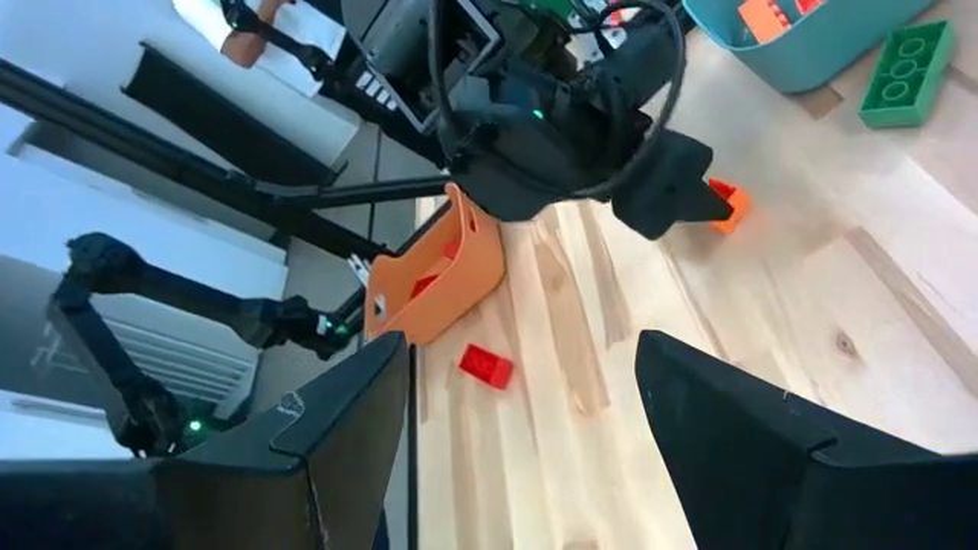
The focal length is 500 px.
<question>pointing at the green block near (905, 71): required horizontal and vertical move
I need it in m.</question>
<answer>Right 0.266 m, up 0.065 m</answer>
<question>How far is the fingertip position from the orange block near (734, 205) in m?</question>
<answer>0.337 m</answer>
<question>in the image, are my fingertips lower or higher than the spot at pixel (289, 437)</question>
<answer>Higher</answer>
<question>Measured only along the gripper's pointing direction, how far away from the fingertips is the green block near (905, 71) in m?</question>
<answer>0.255 m</answer>
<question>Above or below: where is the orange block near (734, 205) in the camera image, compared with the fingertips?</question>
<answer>Above</answer>
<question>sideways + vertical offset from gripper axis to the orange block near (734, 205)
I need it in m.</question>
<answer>Right 0.182 m, down 0.032 m</answer>
